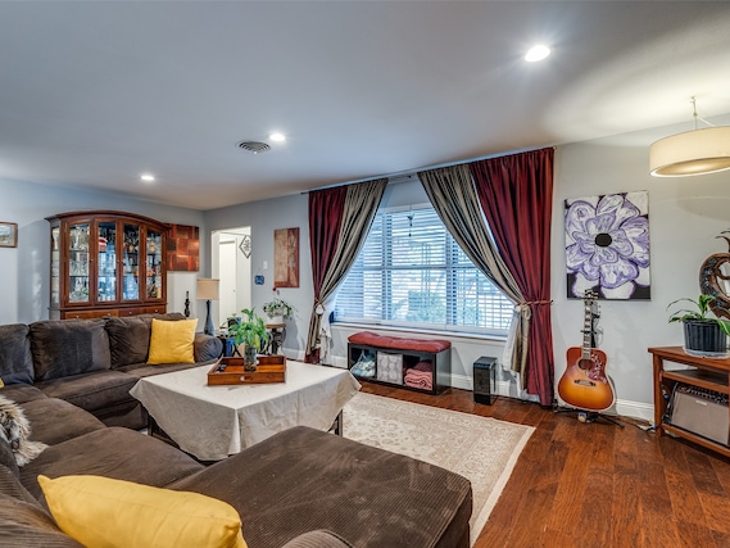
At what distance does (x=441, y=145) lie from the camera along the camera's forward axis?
340 centimetres

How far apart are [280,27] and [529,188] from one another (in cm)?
265

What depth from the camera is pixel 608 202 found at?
3262mm

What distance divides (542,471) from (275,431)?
1625mm

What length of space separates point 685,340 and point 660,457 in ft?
2.68

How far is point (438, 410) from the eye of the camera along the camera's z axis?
3333mm

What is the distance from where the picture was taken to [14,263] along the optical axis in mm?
4214

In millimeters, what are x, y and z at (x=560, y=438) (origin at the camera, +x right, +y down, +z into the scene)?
(1417, 1200, 2798)

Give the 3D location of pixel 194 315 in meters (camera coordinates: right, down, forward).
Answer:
(-2.84, 0.68, 6.06)

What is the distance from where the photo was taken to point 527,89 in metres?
2.40

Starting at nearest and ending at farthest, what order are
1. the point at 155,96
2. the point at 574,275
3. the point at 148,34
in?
1. the point at 148,34
2. the point at 155,96
3. the point at 574,275

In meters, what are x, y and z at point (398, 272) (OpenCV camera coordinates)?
(0.40, -0.01, 4.61)

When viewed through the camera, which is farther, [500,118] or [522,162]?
[522,162]

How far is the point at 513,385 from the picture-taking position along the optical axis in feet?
12.2

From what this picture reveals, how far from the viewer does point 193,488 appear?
4.25ft

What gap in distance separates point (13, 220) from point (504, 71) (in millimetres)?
5353

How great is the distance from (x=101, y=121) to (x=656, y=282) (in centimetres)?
449

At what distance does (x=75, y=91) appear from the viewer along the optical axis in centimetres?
226

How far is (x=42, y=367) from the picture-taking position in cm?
271

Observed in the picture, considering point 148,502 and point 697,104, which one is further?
point 697,104

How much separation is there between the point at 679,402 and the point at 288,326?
419 centimetres

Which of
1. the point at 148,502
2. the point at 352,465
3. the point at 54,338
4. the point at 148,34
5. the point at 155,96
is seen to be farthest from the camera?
the point at 54,338

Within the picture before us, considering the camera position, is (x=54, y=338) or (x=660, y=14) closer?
(x=660, y=14)
